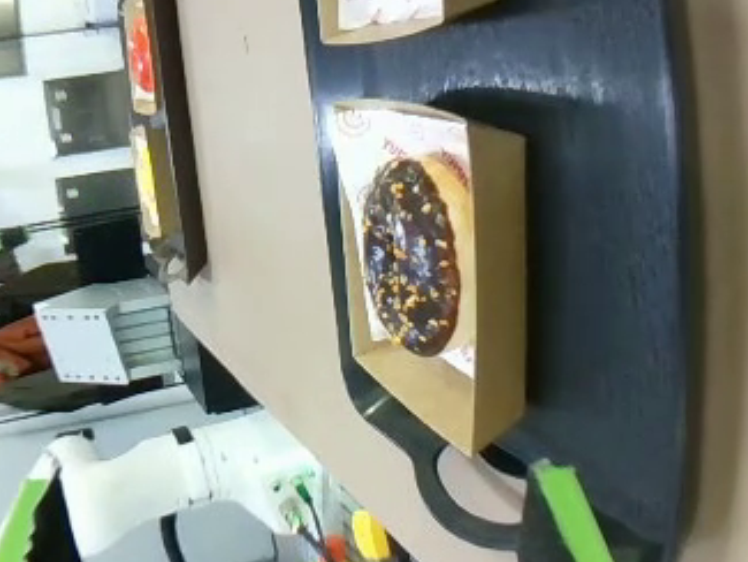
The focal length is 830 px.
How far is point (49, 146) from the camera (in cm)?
416.5
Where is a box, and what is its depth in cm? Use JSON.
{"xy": [489, 286], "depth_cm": 33.2}
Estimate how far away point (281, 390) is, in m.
0.76
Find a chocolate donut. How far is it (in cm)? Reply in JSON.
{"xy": [413, 256], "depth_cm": 37.4}
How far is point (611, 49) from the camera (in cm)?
26.7
